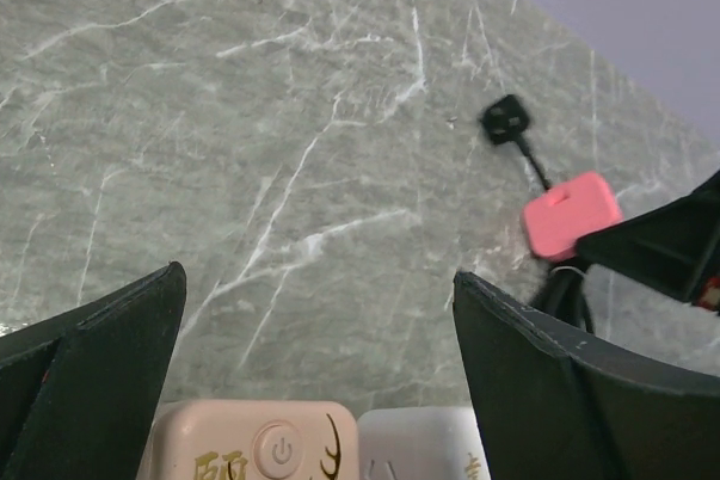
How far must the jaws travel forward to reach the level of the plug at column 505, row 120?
25.1 cm
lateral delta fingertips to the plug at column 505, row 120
15.1 cm right
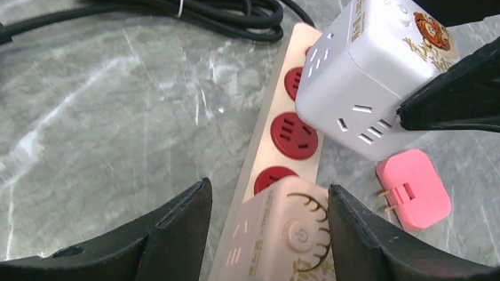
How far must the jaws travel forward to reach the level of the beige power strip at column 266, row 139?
7.4 cm
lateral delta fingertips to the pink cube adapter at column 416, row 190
11.8 cm right
